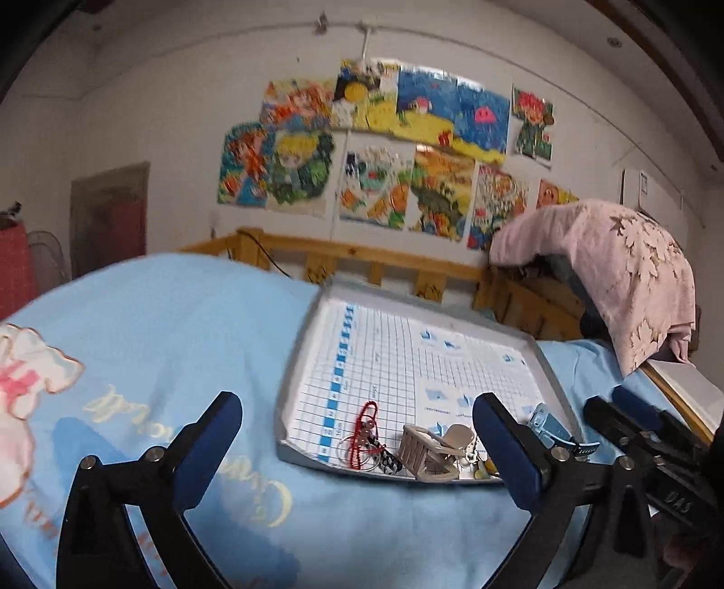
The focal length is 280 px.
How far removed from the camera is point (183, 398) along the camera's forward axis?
0.186 m

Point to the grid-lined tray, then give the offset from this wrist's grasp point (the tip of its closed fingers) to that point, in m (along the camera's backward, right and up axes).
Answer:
(296, 363), offset (-0.122, -0.057, -0.009)

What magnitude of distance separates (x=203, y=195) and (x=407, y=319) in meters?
1.130

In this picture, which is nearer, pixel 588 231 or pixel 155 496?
pixel 155 496

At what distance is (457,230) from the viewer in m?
1.052

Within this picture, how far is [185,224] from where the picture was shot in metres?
1.073

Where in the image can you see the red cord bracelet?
[366, 424]

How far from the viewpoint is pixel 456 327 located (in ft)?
1.296

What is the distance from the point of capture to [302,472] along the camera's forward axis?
19.0cm

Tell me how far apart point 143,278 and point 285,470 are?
0.970 feet

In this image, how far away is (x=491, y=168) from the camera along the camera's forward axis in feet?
3.086

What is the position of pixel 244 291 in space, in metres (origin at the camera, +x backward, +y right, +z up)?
(-0.306, -0.132, 0.029)

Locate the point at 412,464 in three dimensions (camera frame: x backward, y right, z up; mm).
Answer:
(-188, 41, -112)

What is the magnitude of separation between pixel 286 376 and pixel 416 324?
212 mm

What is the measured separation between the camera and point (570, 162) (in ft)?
2.874

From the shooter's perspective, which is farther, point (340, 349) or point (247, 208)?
point (247, 208)

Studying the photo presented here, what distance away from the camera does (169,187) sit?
1.003 metres

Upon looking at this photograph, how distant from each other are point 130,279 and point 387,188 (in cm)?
95.1

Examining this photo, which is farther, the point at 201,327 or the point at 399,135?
the point at 399,135
